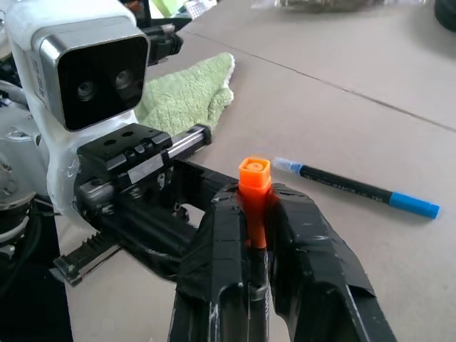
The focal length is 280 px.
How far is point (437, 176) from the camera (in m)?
0.220
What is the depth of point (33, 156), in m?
0.172
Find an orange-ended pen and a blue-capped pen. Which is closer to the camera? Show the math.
Orange-ended pen: pixel (254, 170), depth ≈ 8.7 cm
Blue-capped pen: pixel (401, 201), depth ≈ 21.0 cm
Depths: 8.7 < 21.0
Closer: orange-ended pen
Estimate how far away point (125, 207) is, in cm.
12.0
